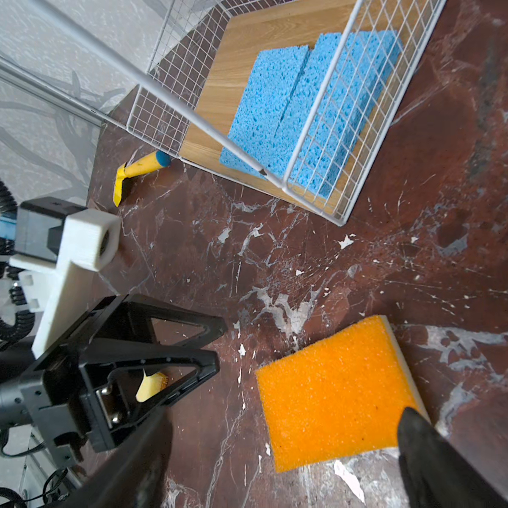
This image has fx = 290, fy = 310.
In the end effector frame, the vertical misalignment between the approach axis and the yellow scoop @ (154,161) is 1.0 cm up.
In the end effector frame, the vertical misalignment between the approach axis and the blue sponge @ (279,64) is 11.9 cm up.
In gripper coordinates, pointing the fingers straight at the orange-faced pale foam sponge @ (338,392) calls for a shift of 4.0 cm right and 7.5 cm down.
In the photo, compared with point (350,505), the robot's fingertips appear higher.
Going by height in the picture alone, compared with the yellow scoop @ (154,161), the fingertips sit lower.
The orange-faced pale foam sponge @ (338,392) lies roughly 11.1 cm from the fingertips.
